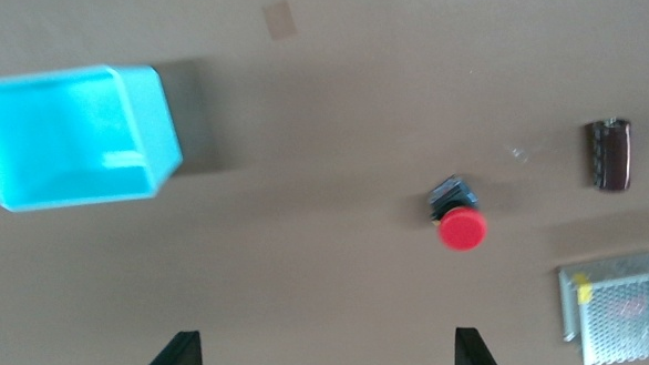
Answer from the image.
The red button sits 13.8 in from the camera.
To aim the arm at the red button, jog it 3.8 in right and 0.2 in up.
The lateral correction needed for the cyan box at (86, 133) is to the left.
